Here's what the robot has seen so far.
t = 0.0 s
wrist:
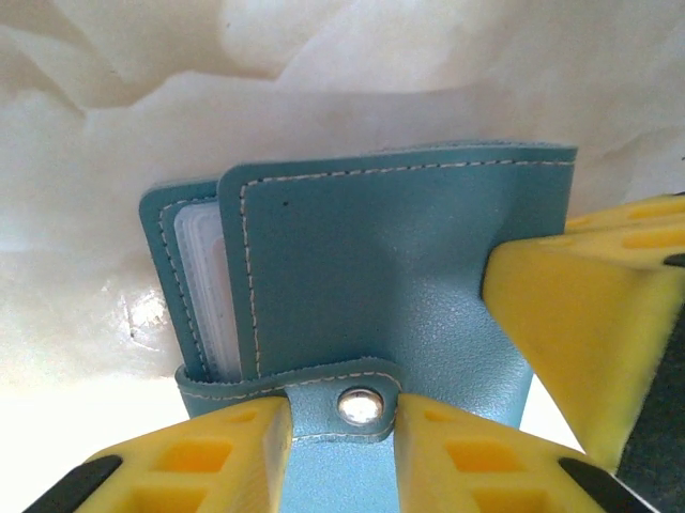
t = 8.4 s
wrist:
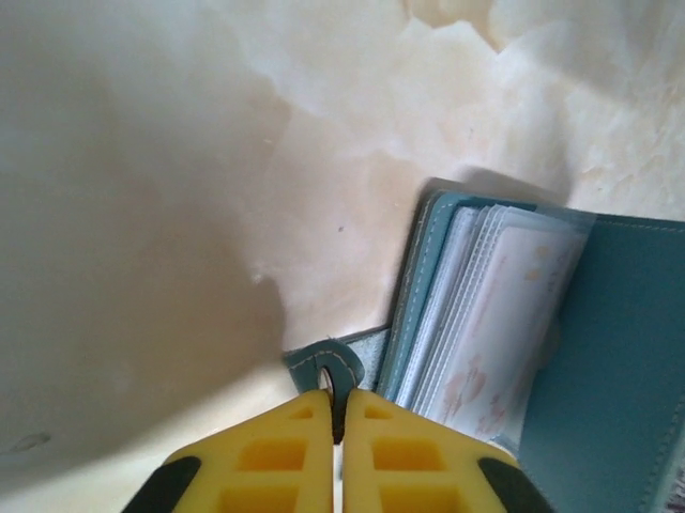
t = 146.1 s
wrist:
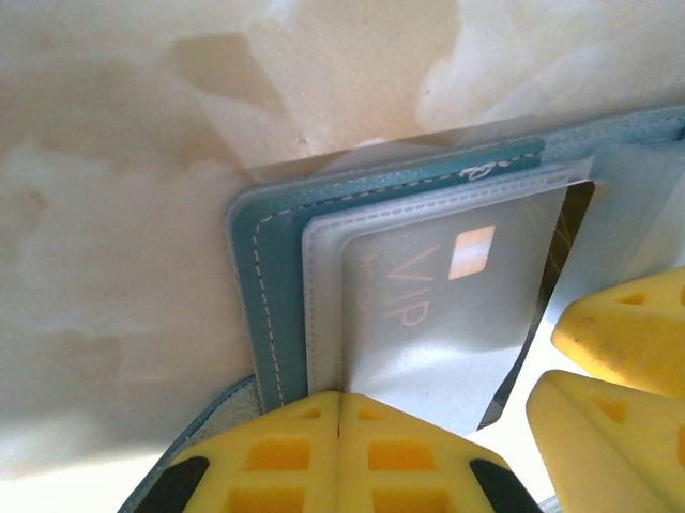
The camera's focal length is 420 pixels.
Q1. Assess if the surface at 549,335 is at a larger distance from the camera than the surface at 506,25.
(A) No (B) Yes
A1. (B) Yes

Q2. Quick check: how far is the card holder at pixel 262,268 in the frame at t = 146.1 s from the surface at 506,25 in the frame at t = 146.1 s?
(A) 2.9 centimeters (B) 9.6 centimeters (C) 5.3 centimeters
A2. (C) 5.3 centimeters

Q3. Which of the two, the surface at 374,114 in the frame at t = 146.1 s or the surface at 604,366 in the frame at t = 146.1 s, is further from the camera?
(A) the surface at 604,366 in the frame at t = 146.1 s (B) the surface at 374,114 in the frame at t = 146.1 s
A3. (A) the surface at 604,366 in the frame at t = 146.1 s

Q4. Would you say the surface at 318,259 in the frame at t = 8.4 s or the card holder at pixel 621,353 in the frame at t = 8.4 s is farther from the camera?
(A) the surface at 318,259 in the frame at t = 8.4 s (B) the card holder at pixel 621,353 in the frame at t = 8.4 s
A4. (B) the card holder at pixel 621,353 in the frame at t = 8.4 s

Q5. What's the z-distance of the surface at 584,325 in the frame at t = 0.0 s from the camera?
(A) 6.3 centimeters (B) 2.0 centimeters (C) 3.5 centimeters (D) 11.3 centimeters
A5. (A) 6.3 centimeters

